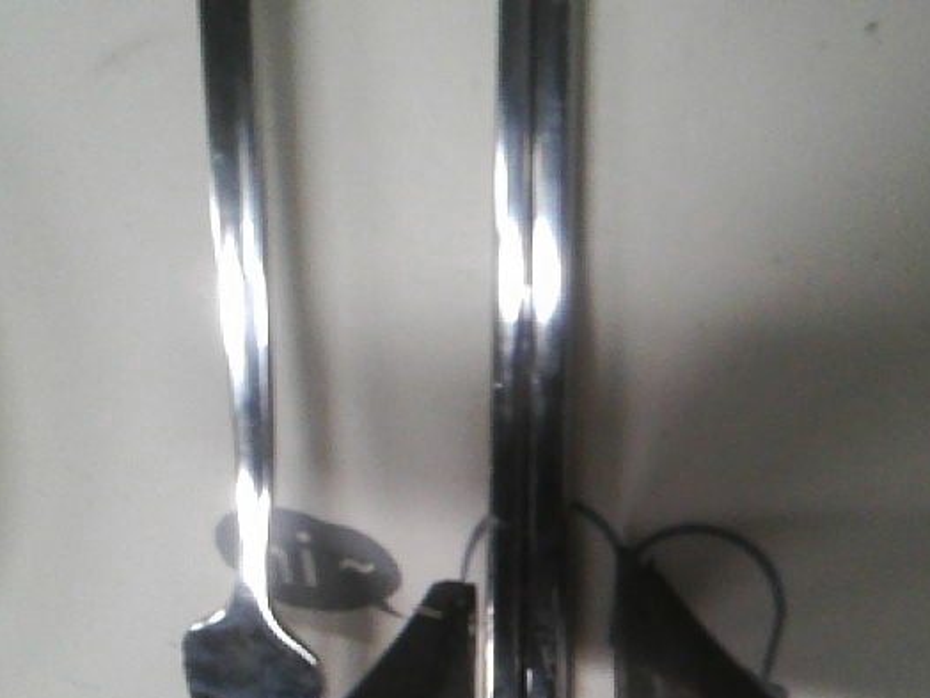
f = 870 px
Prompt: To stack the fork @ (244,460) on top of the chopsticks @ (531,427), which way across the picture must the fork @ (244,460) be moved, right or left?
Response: right

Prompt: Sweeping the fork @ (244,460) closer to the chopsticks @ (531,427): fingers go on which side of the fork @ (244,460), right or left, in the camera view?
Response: left

